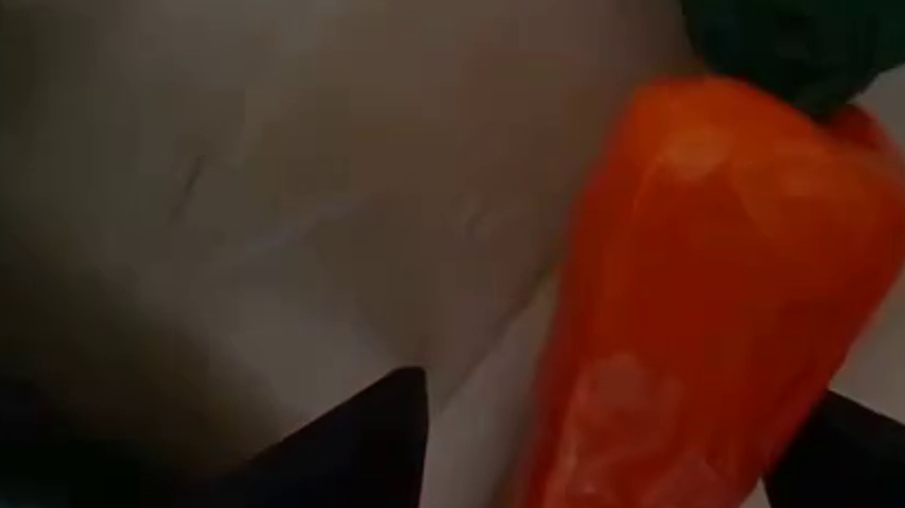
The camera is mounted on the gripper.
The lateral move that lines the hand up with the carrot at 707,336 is 0.8 cm to the right.
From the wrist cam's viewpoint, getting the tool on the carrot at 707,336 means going up.
